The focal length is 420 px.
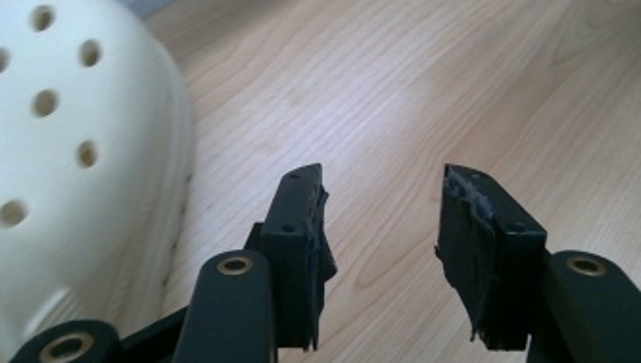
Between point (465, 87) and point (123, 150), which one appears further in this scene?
point (465, 87)

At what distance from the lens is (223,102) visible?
0.210 meters

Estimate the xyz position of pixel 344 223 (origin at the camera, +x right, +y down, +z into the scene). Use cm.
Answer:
(1.2, 2.0, 19.5)

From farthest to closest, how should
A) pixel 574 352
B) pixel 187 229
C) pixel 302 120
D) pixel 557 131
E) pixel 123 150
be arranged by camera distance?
pixel 557 131
pixel 302 120
pixel 187 229
pixel 123 150
pixel 574 352

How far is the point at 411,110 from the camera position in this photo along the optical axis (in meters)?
0.224

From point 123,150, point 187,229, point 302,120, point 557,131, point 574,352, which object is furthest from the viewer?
point 557,131

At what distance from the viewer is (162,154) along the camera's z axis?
15.5cm

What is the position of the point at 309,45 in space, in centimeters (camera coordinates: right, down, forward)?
(-0.5, -7.4, 23.0)

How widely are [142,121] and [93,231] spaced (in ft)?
0.132

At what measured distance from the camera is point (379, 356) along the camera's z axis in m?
0.176

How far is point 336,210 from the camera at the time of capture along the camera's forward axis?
0.198 metres

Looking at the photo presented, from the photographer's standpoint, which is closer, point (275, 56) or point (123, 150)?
point (123, 150)

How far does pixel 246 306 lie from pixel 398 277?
0.137 meters

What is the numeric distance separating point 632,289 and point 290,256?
0.057m

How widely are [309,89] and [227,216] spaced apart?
79 mm

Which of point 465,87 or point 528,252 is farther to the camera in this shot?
point 465,87

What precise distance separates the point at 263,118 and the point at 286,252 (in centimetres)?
14.2

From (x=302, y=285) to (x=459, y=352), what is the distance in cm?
13.5

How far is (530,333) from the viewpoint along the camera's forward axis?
7.7cm

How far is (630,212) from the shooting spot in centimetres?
22.0

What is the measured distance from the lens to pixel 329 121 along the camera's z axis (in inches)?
8.44

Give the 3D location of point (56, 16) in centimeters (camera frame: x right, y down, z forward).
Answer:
(-8.7, -5.5, 14.3)

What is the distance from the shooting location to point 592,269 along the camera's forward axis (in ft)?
0.227
